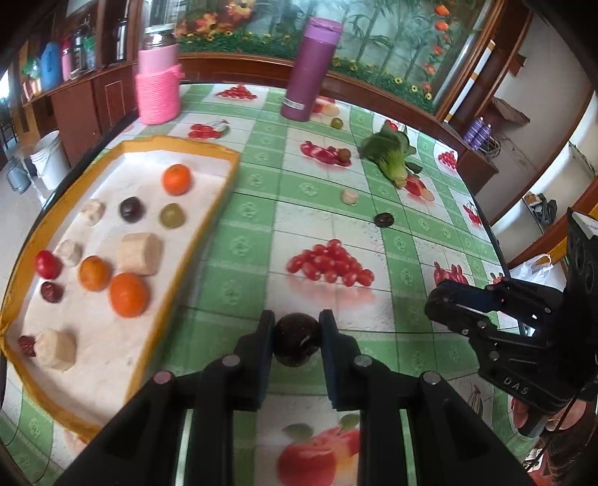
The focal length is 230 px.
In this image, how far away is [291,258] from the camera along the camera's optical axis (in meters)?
0.22

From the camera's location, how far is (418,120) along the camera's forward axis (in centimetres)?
101.1

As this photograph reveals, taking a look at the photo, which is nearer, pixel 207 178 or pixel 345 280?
pixel 345 280

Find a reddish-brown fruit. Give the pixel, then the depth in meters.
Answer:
(345, 153), 0.331 meters

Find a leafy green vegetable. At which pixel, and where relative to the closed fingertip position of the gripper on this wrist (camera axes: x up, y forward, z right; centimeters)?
[391, 157], offset (20.3, 20.7, 16.1)

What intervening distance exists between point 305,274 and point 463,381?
0.24 meters

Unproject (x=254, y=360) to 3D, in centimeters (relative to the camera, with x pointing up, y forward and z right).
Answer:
(-3.7, 7.7, -1.5)

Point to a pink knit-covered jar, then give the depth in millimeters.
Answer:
(159,94), 246 millimeters

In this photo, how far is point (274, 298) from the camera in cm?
19.8

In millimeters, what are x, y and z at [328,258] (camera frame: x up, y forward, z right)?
(-2, 235, 34)

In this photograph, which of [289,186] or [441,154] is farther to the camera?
[441,154]

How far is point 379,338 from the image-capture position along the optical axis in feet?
0.67

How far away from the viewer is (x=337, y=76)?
0.86 metres

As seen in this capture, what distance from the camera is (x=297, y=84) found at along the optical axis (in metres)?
0.33

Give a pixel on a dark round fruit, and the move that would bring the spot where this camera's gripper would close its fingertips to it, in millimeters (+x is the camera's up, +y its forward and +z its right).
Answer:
(384, 220), offset (82, 140, 111)

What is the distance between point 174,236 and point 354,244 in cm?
19.3

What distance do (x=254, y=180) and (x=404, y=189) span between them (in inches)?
10.23

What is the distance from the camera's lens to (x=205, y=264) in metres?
0.20

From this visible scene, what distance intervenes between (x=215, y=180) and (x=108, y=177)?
0.15 metres

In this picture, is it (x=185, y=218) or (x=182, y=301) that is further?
(x=185, y=218)

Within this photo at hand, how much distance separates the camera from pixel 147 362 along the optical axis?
0.10 metres

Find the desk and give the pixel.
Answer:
[262,239]

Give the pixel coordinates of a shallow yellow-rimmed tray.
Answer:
[224,176]
